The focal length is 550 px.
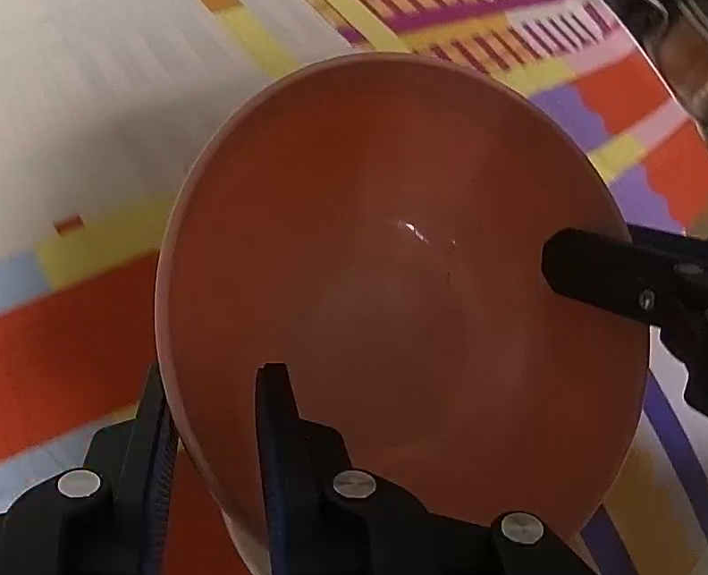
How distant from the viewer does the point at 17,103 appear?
0.788 feet

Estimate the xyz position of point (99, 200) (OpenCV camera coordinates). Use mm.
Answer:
(-119, -40, 236)

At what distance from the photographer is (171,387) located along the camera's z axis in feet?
0.315

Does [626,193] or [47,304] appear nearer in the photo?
[47,304]

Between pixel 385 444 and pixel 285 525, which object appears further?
pixel 385 444

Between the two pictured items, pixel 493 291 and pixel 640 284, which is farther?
pixel 493 291

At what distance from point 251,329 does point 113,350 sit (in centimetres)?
10.6

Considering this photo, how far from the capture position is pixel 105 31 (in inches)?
10.95

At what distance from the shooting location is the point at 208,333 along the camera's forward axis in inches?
4.86

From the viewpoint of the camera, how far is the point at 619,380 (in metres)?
0.141

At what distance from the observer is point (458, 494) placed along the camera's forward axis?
0.150 m

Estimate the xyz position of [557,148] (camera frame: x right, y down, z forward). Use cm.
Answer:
(6.0, -3.8, 14.8)

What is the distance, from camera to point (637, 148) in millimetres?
399

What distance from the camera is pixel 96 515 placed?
6.8 cm

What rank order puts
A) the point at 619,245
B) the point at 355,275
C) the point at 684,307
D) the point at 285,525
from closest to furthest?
the point at 285,525 → the point at 684,307 → the point at 619,245 → the point at 355,275

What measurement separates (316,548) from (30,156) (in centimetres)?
24.4

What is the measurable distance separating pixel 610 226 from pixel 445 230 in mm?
52

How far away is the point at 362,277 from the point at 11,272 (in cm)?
16.0

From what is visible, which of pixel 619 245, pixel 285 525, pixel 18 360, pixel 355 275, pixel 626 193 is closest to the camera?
pixel 285 525

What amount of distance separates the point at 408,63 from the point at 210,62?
197mm

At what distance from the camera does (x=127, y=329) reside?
0.217m

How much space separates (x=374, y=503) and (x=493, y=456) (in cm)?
8.9

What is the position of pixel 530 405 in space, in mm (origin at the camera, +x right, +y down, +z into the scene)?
(54, 35, 158)
